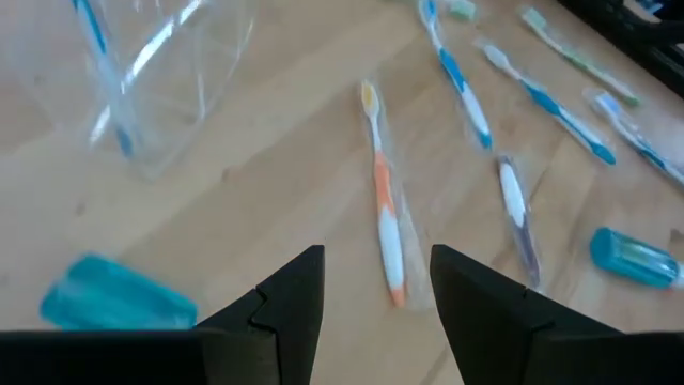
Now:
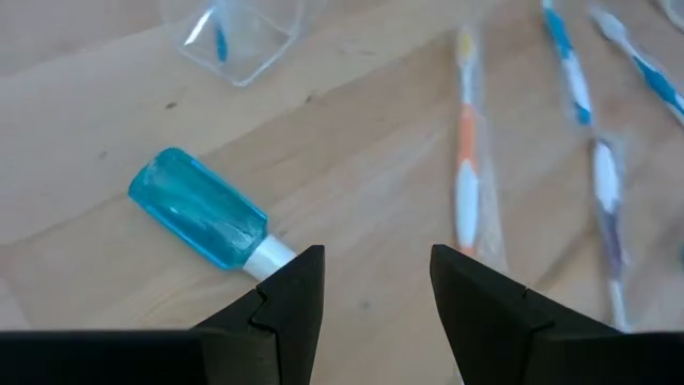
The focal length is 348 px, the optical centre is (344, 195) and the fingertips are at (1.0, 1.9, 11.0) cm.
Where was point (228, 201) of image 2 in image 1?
[151, 300]
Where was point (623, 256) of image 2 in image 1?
[539, 266]
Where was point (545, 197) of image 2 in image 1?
[463, 224]
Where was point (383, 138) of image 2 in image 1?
[303, 199]
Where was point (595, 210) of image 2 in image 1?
[510, 226]
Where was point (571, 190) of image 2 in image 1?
[486, 213]
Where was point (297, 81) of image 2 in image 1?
[211, 159]
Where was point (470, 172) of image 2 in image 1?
[390, 216]
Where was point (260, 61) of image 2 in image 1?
[170, 145]
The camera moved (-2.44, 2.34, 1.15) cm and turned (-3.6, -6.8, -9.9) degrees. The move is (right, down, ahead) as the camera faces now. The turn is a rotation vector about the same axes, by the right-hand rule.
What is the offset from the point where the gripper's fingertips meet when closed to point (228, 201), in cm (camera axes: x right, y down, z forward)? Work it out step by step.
Same point in image 1: (151, 300)
Lens distortion: small
Without the rotation = (151, 300) rotated by (3.6, 6.8, 9.9) degrees = (192, 243)
Shift in y = 243 - 201 = 42 px
Pixels from centre = 243 - 195 = 48 px
Depth = (focal length * move down - pixels from centre * move ahead) / shift = (348 * 2.34 - 48 * 1.15) / 42 = (814.32 - 55.2) / 42 = 759.12 / 42 = 18.1 cm
Right of the camera = (x - centre x) * depth / focal length = (228 - 344) * 18.1 / 348 = -6.0 cm
Down from the camera = (y - centre y) * depth / focal length = (201 - 195) * 18.1 / 348 = 0.3 cm
Offset = (right, down, depth) - fingertips = (-6.0, 0.3, 18.1) - (1.0, 1.9, 11.0) = (-7.0, -1.6, 7.1) cm
Between the fingers? no
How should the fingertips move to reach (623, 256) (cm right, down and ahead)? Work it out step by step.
Same point in image 1: (539, 266)
Lens distortion: small
Without the rotation = (539, 266) rotated by (3.6, 6.8, 9.9) degrees = (579, 286)
Shift in x = 579 - 623 = -44 px
Pixels from centre = 579 - 344 = 235 px
Depth = (focal length * move right - pixels from centre * move ahead) / shift = (348 * (-2.44) - 235 * 1.15) / (-44) = (-849.12 - 270.25) / (-44) = -1119.37 / (-44) = 25.4 cm
Right of the camera ≈ 20.7 cm
Down from the camera ≈ 4.5 cm
Offset = (right, down, depth) - fingertips = (20.7, 4.5, 25.4) - (1.0, 1.9, 11.0) = (19.7, 2.6, 14.4) cm
Between the fingers? no
